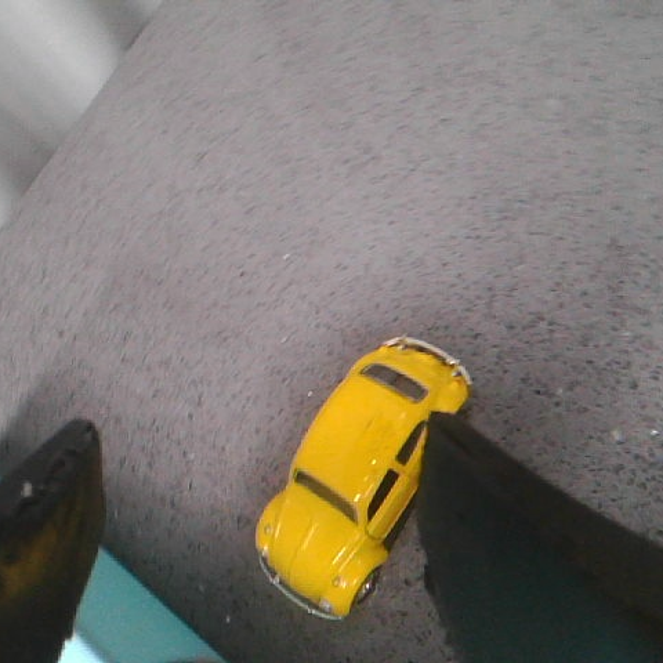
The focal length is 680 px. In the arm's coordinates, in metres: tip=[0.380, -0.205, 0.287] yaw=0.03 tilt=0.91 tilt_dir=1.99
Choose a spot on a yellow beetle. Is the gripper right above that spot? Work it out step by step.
Yellow beetle: pixel (355, 468)
Going straight down, the gripper lands at: (435, 584)
Error right in the image ≈ -0.018 m
Error up in the image ≈ 0.036 m
Image right, in the arm's axes = (cos(yaw), sin(yaw)) = (cos(0.03), sin(0.03)) = (1.000, 0.030)
Image up, in the arm's axes = (-sin(yaw), cos(yaw)) = (-0.030, 1.000)
Move = error right · image right + error up · image up = -0.018 · (1.000, 0.030) + 0.036 · (-0.030, 1.000) = (-0.019, 0.035) m
New position = tip + move = (0.380, -0.205) + (-0.019, 0.035) = (0.361, -0.170) m
Distance to move = √((-0.019)² + 0.035²) = 0.040 m
Lined up (within 0.02 m)? 0.040 ≥ 0.02, so no
